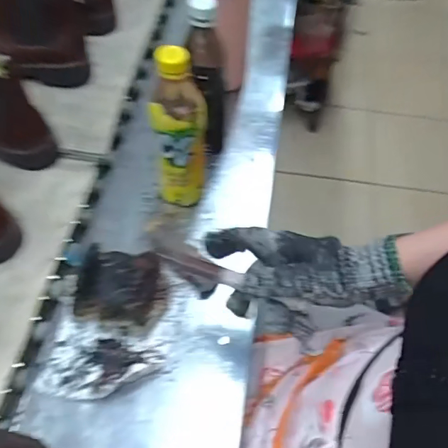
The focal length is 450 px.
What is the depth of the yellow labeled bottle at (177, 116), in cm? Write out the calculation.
Edge pixels: (177, 45), (177, 205)
Actual size ≈ 19.6 cm
Size in the image = 205 - 45 = 160 px
Depth = focal length · actual size / size in the image = 450 · 19.6 / 160 = 55.1 cm
